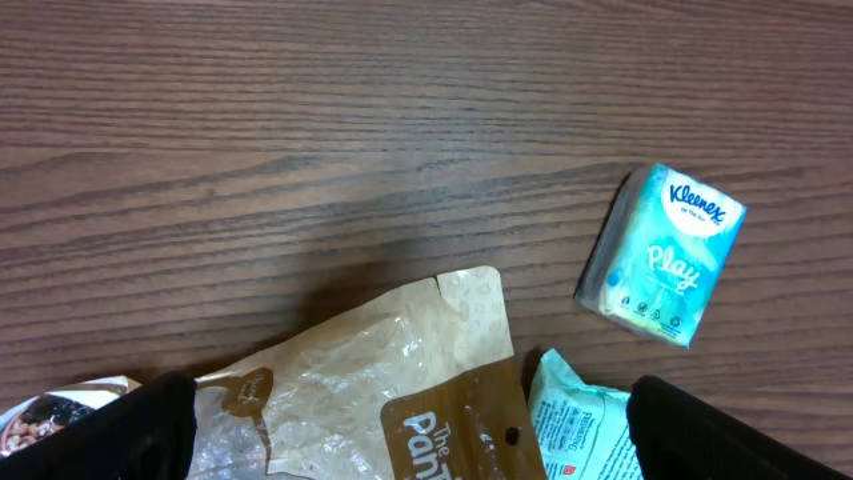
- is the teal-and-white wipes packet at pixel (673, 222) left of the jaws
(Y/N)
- N
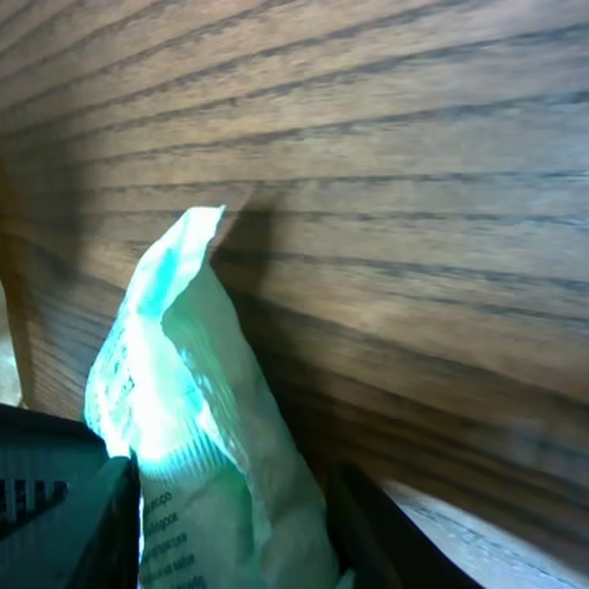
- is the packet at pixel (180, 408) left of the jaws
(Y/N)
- Y
